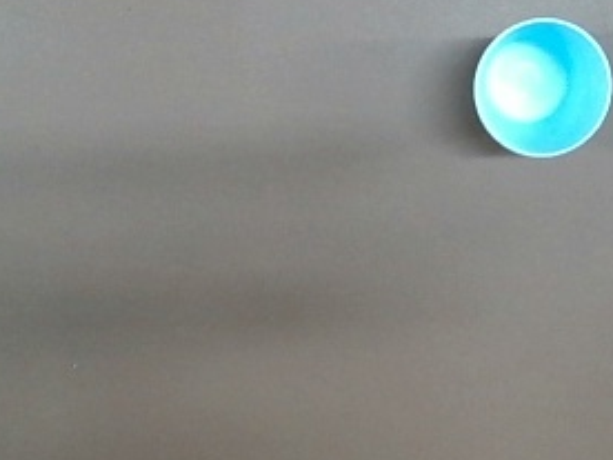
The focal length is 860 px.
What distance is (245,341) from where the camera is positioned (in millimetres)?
609

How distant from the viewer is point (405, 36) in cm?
55.3

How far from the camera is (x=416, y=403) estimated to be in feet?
1.973

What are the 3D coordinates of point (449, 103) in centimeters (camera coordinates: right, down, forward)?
(9.4, -8.3, 55.7)

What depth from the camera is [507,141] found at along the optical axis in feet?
1.678

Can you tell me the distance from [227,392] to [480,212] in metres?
0.219

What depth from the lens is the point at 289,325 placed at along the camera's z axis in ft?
1.975

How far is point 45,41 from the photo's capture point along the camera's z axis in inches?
23.02

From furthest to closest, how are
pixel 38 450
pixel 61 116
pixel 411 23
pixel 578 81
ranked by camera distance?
1. pixel 38 450
2. pixel 61 116
3. pixel 411 23
4. pixel 578 81

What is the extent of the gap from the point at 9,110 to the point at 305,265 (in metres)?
0.225

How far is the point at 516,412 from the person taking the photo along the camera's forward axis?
593mm

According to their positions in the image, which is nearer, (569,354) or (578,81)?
(578,81)

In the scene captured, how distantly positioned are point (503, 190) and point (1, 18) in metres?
0.351

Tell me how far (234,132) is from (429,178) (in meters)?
0.134

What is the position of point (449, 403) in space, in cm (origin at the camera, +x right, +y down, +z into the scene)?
(10.1, 12.2, 59.8)

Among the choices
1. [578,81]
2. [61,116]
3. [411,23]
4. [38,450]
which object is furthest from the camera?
[38,450]

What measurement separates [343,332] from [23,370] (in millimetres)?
233

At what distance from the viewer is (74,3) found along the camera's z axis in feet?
1.893

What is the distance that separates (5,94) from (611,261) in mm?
423

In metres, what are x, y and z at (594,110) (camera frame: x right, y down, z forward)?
(0.170, -0.071, 0.493)

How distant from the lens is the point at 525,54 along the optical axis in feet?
1.731

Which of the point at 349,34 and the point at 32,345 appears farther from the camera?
the point at 32,345
